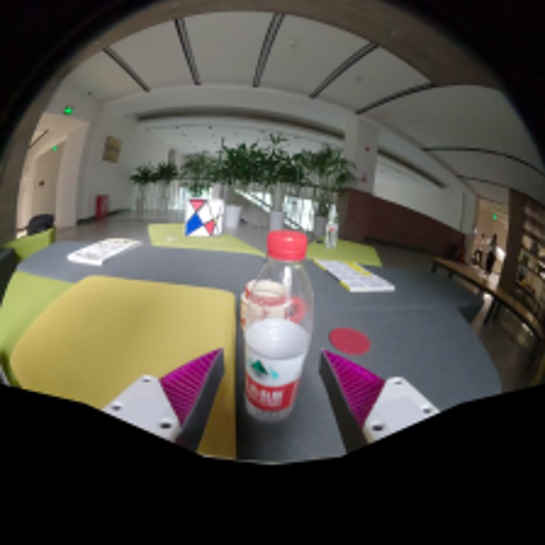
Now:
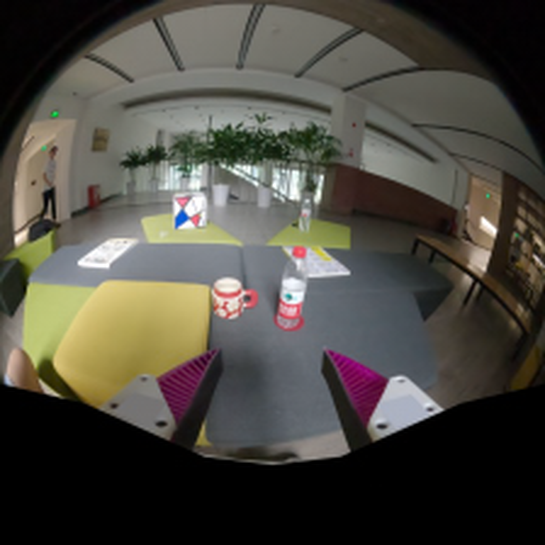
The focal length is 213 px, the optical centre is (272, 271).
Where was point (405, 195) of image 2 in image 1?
[416, 222]
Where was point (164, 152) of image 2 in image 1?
[175, 170]
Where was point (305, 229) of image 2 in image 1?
[331, 246]
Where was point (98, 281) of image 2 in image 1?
[83, 275]
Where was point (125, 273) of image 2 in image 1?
[119, 271]
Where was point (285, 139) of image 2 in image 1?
[300, 162]
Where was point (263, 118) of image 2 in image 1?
[278, 139]
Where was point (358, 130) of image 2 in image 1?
[372, 154]
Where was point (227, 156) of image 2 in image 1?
[240, 177]
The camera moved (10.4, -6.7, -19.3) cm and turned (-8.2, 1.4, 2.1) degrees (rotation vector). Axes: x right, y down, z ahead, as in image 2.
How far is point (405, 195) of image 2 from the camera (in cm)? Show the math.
Match in image 1: (416, 222)
Lens distortion: too large to triangulate
Depth by eye ≈ 487.3 cm
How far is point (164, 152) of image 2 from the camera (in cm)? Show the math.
Match in image 1: (175, 170)
Lens distortion: too large to triangulate
Depth by eye ≈ 495.9 cm
